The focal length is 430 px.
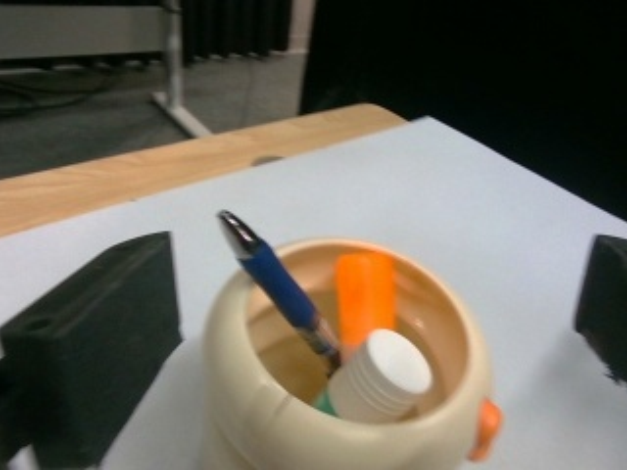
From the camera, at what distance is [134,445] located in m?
0.196

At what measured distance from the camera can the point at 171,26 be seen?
5.142ft

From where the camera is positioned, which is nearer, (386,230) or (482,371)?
(482,371)

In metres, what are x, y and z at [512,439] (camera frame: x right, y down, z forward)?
(0.109, 0.112, 0.225)

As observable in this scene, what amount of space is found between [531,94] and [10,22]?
149.8 centimetres

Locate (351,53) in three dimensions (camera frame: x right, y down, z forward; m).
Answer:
(0.125, -0.588, 1.373)

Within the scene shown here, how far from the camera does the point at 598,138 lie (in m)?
0.718

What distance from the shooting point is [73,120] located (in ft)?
5.393

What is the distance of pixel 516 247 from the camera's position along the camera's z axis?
0.363 meters

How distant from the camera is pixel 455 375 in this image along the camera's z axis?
5.93 inches

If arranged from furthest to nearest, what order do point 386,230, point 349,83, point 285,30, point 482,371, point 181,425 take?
1. point 285,30
2. point 349,83
3. point 386,230
4. point 181,425
5. point 482,371

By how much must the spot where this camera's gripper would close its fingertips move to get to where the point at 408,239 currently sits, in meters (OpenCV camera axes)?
(0.063, -0.004, 0.236)

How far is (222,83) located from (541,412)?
7.085 ft

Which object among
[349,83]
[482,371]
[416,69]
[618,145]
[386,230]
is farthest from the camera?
[349,83]

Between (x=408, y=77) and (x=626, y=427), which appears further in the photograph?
(x=408, y=77)

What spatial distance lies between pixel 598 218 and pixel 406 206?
21.7 cm

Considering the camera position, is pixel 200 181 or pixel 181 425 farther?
pixel 200 181

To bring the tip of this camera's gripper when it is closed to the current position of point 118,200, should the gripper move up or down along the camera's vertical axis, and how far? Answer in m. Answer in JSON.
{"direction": "up", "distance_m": 0.036}

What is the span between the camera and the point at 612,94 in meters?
0.682

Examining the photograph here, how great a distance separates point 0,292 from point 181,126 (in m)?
1.577

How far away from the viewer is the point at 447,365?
159 mm

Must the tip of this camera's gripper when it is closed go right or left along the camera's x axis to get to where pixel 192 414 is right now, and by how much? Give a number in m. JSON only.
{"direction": "left", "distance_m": 0.075}

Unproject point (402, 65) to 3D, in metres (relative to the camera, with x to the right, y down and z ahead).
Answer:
(0.243, -0.461, 1.144)

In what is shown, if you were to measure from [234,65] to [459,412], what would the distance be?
8.119 feet

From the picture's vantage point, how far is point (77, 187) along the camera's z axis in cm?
36.4

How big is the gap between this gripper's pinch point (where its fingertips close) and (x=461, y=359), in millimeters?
61

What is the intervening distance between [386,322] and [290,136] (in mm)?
377
